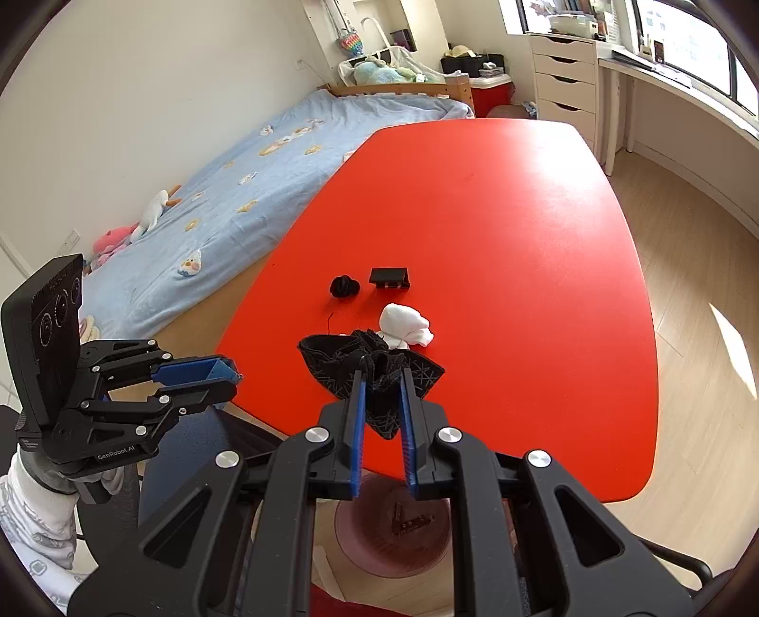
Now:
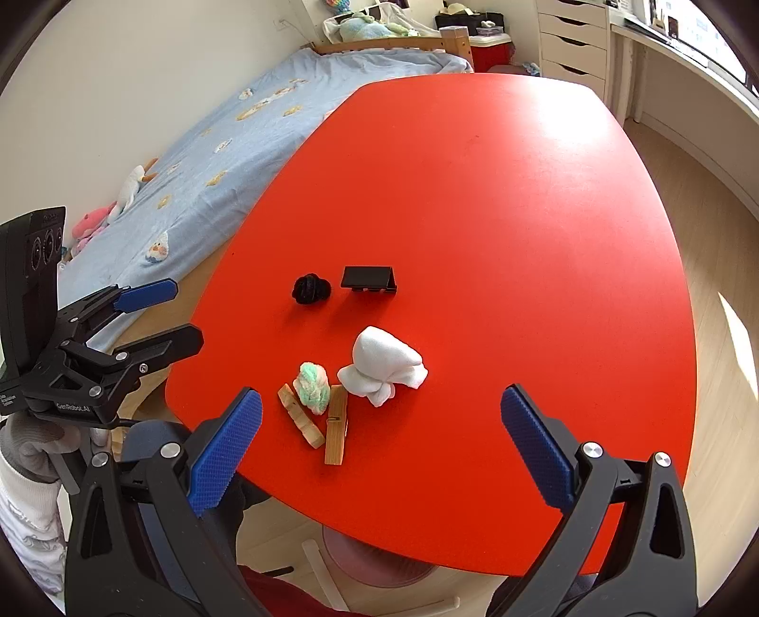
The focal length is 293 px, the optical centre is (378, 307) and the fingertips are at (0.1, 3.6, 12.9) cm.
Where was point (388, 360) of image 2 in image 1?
[406, 321]
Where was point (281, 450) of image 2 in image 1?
[315, 404]
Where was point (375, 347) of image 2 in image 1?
[397, 311]
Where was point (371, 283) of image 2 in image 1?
[391, 279]
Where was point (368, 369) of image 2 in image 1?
[391, 329]
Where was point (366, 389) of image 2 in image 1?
[390, 343]
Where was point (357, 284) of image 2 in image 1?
[381, 280]
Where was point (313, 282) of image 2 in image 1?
[347, 280]
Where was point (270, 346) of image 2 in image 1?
[311, 329]
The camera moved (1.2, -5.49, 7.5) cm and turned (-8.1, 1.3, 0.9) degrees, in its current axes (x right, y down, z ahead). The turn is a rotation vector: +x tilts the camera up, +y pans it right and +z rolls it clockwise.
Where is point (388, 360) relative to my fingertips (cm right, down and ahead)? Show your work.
Same point in image 1: (406, 321)
Lens distortion: small
Without the rotation = (406, 321) rotated by (8.1, -1.3, -0.9) degrees = (399, 279)
Parallax in y = 279 - 360 = -81 px
Pixels from centre = 279 - 307 = -28 px
Depth = (focal length * move down - pixels from centre * move ahead) / parallax = (293 * (-5.49) - (-28) * 7.5) / (-81) = (-1608.57 - (-210)) / (-81) = -1398.57 / (-81) = 17.3 cm
Right of the camera = (x - centre x) * depth / focal length = (388 - 378) * 17.3 / 293 = 0.6 cm
Down from the camera = (y - centre y) * depth / focal length = (360 - 307) * 17.3 / 293 = 3.1 cm
Offset = (right, down, depth) - fingertips = (0.6, 3.1, 17.3) - (0.1, 3.6, 12.9) = (0.5, -0.5, 4.4) cm
Is that point where the fingertips would close? no
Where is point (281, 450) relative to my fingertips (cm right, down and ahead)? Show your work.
Same point in image 1: (315, 404)
Lens distortion: too large to triangulate
Depth by eye: about 20.1 cm
Right of the camera: about -7.7 cm
Down from the camera: about 11.2 cm
Offset = (right, down, depth) - fingertips = (-7.7, 11.2, 20.1) - (0.1, 3.6, 12.9) = (-7.8, 7.6, 7.2) cm
Is that point where the fingertips would close? no
